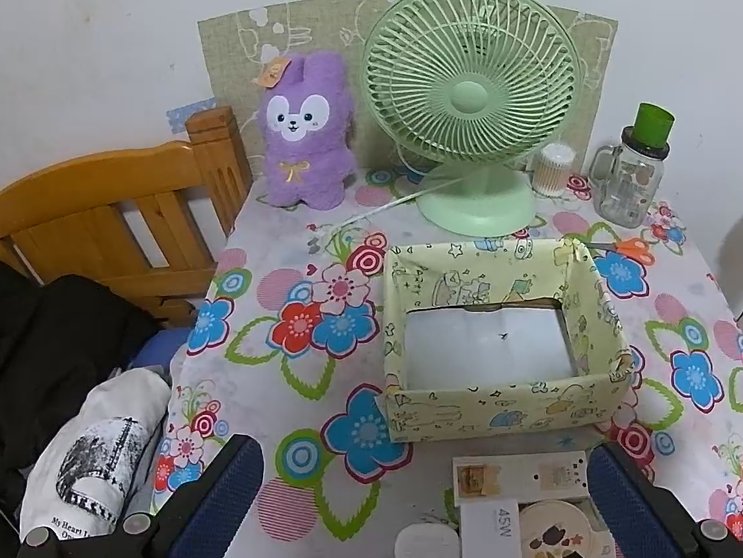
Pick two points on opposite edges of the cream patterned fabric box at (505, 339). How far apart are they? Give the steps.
Actual span ≈ 17.7 cm
Opposite edges: (499, 239), (512, 433)
Span in pixels = √((512 - 499)² + (433 - 239)²) = 194 px
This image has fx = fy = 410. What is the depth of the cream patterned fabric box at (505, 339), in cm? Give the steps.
Distance = focal length · actual span / span in pixels = 410 · 17.7 / 194 = 37.4 cm
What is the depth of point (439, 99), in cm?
33.8
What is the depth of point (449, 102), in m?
0.340
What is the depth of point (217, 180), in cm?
55.8
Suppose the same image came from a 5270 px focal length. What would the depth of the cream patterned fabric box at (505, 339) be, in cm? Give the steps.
Distance = focal length · actual span / span in pixels = 5270 · 17.7 / 194 = 480.8 cm
